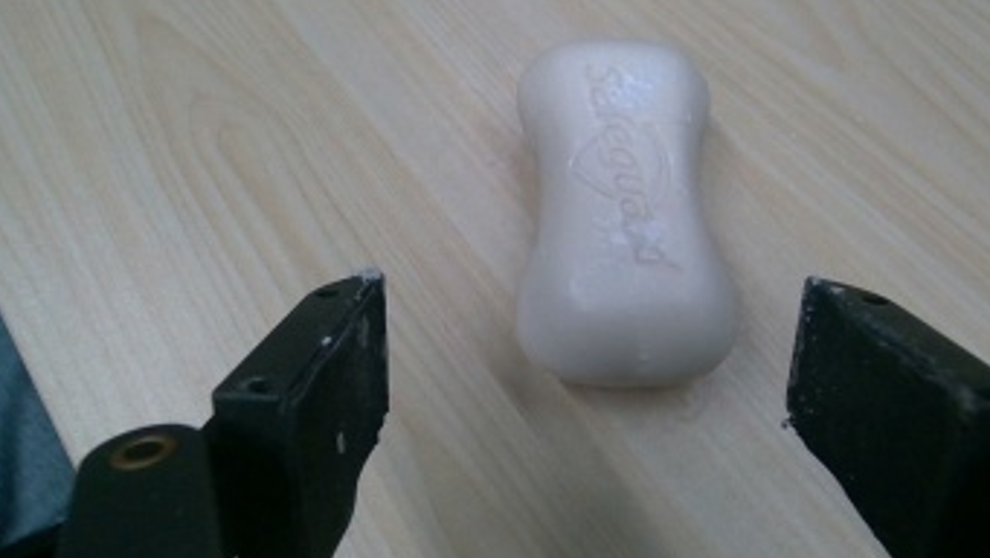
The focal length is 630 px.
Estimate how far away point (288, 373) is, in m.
0.069
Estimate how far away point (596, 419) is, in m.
0.153
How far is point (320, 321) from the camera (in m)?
0.082
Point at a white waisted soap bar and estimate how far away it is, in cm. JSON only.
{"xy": [625, 312], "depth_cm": 13.4}
